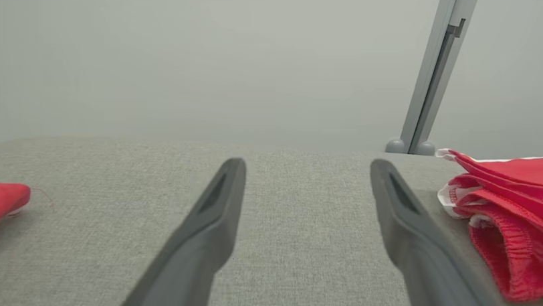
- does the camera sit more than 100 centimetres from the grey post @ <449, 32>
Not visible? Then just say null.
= Nope
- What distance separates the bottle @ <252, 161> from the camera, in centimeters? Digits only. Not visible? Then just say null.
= null
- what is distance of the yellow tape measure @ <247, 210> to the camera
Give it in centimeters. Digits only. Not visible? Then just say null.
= null
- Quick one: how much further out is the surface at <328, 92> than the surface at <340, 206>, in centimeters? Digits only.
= 35.8
